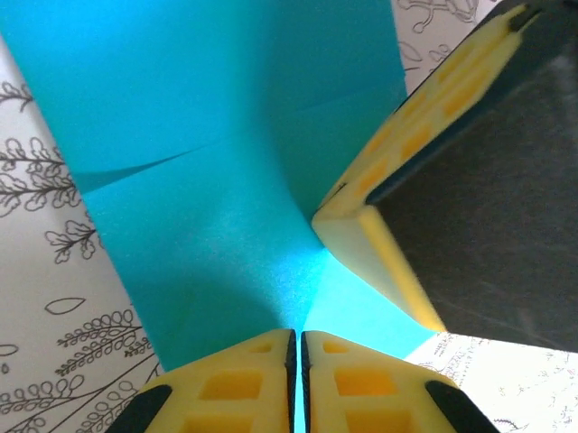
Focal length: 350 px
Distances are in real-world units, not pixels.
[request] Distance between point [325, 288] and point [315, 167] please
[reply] 0.037m.
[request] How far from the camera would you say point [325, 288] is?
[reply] 0.108m.
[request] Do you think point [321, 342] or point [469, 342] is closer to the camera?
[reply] Point [321, 342].
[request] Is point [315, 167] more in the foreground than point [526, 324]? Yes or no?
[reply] No.
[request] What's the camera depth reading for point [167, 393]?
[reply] 0.060m.
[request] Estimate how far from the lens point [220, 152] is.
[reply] 0.086m.
